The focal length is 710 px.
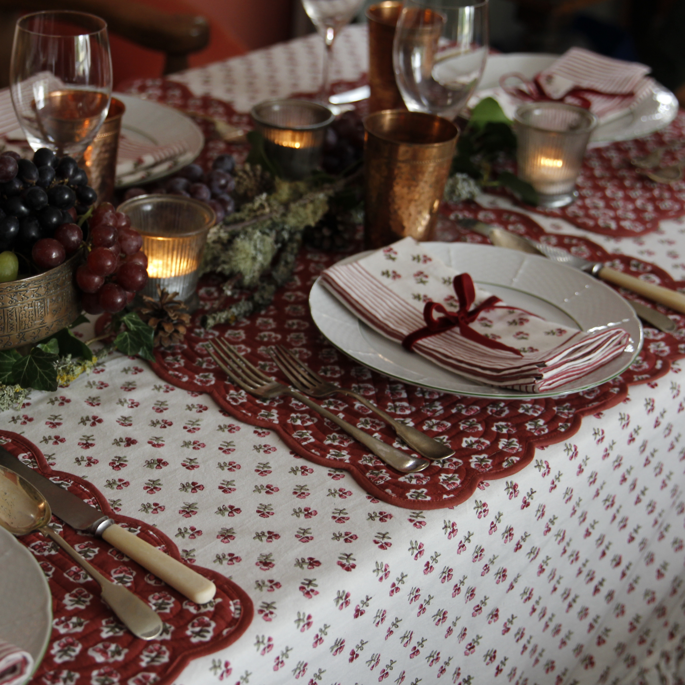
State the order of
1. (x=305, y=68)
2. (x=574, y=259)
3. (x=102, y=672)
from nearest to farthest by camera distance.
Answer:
(x=102, y=672) → (x=574, y=259) → (x=305, y=68)

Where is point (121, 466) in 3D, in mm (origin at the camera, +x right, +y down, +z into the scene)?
(-186, 104, 594)

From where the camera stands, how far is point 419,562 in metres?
0.55

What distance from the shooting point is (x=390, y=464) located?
0.61m

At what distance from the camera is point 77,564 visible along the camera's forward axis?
19.7 inches

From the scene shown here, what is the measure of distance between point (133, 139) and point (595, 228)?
73cm

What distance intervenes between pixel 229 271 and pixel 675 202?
2.52 feet

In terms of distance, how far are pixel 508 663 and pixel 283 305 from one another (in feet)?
1.52

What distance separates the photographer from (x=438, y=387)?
67 cm

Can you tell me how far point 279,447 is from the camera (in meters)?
0.63

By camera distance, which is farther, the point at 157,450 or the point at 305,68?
the point at 305,68

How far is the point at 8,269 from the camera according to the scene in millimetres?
592

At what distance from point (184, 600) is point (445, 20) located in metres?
0.84

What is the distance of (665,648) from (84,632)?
849 millimetres

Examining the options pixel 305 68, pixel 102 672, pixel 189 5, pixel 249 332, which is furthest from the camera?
pixel 189 5

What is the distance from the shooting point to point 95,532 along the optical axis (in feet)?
1.71

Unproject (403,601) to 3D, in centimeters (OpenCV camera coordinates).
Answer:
(5, 20, 56)

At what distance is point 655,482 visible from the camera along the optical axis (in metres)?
0.82

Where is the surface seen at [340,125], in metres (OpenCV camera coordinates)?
(0.00, -0.34, 1.09)

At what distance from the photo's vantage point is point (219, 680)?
446 mm

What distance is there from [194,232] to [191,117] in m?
0.65

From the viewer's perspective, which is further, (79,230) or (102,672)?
(79,230)

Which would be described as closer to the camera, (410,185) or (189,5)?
(410,185)
